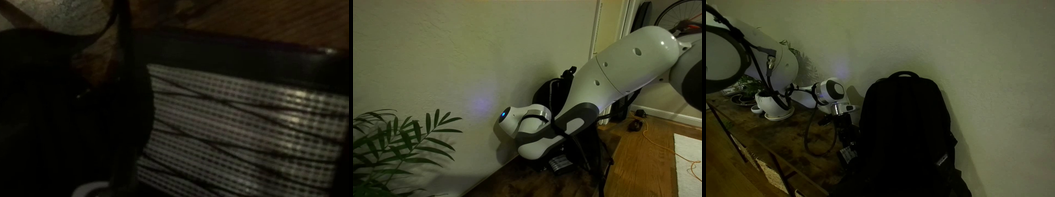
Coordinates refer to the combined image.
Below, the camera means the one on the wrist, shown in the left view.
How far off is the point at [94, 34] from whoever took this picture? approximately 24.9 cm
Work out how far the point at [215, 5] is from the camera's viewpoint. approximately 19.2 cm
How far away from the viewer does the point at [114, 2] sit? approximately 23.7 cm
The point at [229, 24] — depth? approximately 18.8 cm
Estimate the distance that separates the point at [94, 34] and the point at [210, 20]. approximately 8.9 cm
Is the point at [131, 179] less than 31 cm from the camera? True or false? true
